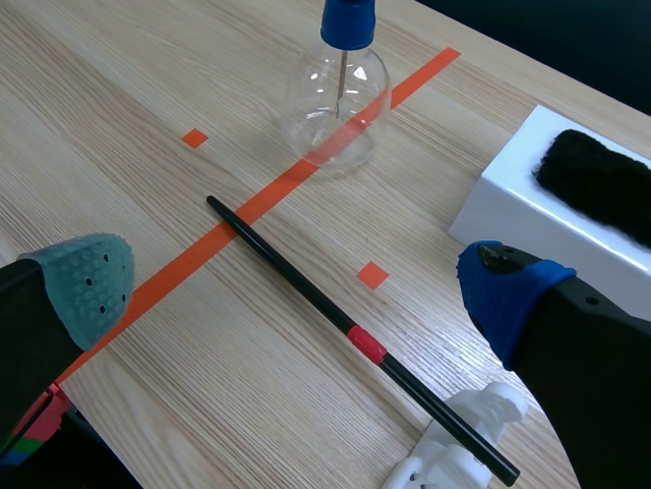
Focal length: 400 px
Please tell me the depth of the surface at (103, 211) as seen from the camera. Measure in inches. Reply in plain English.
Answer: The surface at (103, 211) sits 13.1 in from the camera.
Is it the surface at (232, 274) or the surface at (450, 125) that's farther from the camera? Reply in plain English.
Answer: Between the surface at (232, 274) and the surface at (450, 125), the object deeper in the scene is the surface at (450, 125).
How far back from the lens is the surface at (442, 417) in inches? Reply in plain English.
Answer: The estimated depth of the surface at (442, 417) from the camera is 9.4 in.
